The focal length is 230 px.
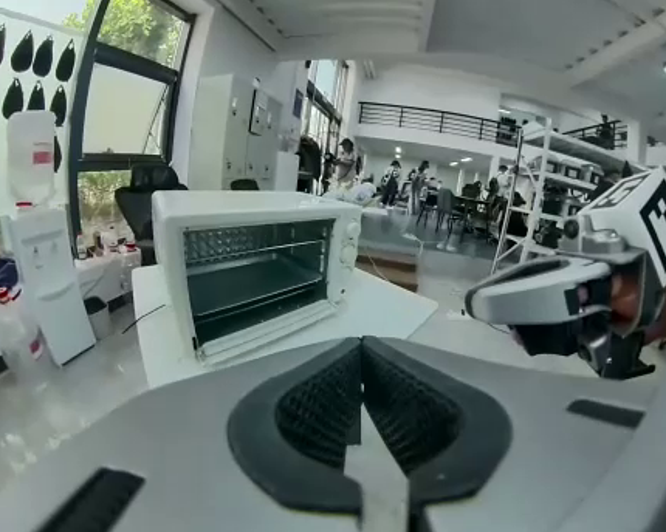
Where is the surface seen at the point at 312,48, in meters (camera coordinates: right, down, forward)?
(-0.352, -2.743, 2.225)

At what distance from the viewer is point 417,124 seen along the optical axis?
4.112 meters

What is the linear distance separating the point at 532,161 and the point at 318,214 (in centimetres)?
280.2

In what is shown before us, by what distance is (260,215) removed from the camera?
0.394 metres

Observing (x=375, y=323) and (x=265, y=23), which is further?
(x=265, y=23)

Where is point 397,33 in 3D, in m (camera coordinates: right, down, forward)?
(0.674, -2.651, 1.808)

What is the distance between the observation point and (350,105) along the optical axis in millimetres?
4258

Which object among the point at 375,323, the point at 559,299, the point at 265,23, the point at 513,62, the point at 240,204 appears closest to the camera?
the point at 559,299

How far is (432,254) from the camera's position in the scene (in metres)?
2.876

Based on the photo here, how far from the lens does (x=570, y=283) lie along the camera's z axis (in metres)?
0.110

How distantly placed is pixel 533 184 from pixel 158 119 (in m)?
3.852

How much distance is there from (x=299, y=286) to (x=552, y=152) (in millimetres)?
2951

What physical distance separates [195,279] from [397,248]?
103.75 inches

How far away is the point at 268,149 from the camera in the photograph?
7.504ft

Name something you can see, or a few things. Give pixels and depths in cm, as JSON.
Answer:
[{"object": "oven", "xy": [257, 265], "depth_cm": 64.9}]

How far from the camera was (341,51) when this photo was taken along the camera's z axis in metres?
2.132

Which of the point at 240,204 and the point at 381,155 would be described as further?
the point at 381,155

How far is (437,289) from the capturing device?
2402 millimetres
